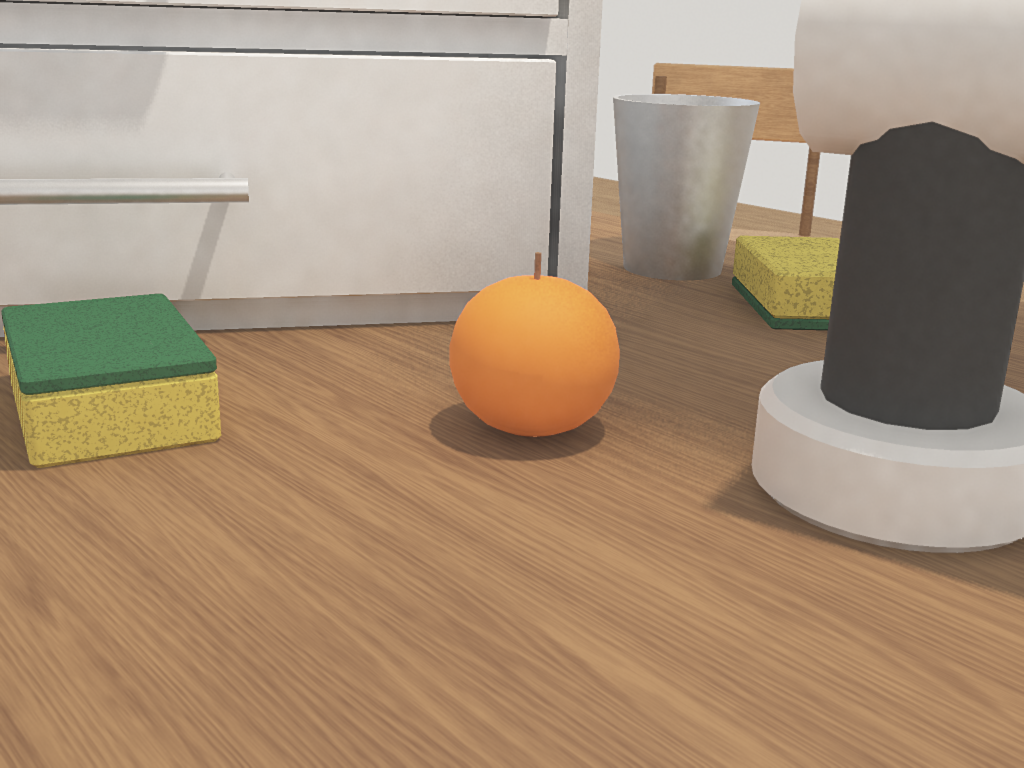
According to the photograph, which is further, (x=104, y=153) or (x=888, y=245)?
(x=104, y=153)

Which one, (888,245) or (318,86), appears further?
(318,86)

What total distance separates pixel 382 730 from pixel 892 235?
0.212 m

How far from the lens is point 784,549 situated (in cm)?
33.6

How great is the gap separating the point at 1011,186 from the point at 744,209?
5534 mm

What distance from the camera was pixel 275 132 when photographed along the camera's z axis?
1.667 ft

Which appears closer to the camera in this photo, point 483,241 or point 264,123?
point 264,123

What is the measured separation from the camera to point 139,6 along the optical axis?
1.601 ft

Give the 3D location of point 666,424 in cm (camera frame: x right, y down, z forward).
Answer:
(6.3, 1.7, 43.6)

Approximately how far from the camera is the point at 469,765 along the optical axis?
9.27 inches

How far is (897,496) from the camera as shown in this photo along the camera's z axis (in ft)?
1.081

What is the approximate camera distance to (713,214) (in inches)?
26.00

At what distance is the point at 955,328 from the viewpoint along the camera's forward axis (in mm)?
330

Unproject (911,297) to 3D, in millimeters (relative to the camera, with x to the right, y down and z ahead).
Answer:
(124, -27, 330)

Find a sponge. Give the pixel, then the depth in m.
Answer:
(109, 378), 0.377 m

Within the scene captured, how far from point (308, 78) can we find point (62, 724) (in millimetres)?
341

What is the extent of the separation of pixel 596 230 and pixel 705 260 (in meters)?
0.166

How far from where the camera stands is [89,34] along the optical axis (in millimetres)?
487
